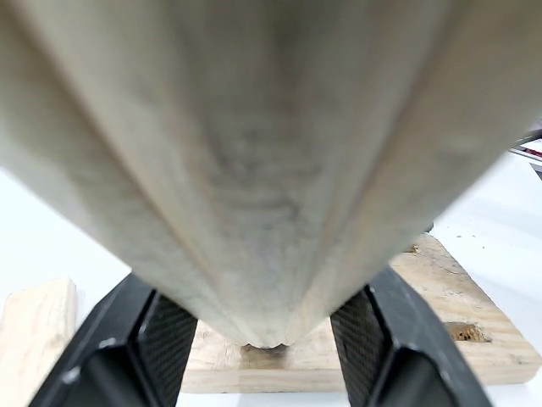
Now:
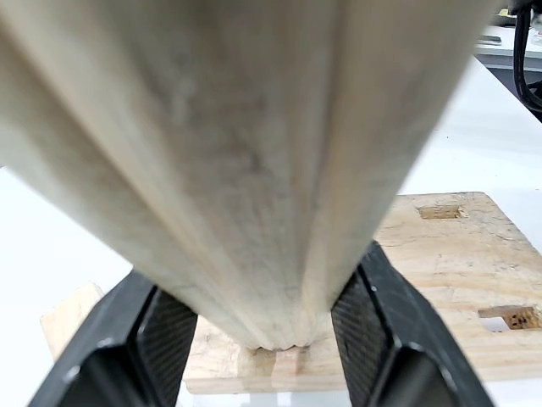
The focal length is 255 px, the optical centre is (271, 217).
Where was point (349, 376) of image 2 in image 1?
on the gripper
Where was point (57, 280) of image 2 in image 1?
[51, 256]
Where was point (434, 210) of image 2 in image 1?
hidden
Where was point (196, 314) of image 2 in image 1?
on the gripper
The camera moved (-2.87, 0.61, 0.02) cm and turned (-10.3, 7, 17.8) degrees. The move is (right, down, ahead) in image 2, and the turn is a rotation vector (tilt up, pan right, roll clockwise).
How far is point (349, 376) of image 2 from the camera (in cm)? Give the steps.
In image 1: it moves with the camera, so can't triangulate
Depth by eye ≈ 6.8 cm
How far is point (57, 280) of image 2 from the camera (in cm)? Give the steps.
In image 1: (51, 256)
Lens distortion: small
Corrected for the turn = (51, 256) rotated by (10.3, -7, -17.8) degrees = (19, 288)
Disparity in x = 19 − 57 = -38 px
Pixels from centre = 19 − 271 = -252 px
Depth = (focal length × move right − pixels from centre × move ahead) / disparity = (255 × (-2.87) − (-252) × 0.02) / (-38) = (-731.85 − (-5.04)) / (-38) = -726.81 / (-38) = 19.1 cm
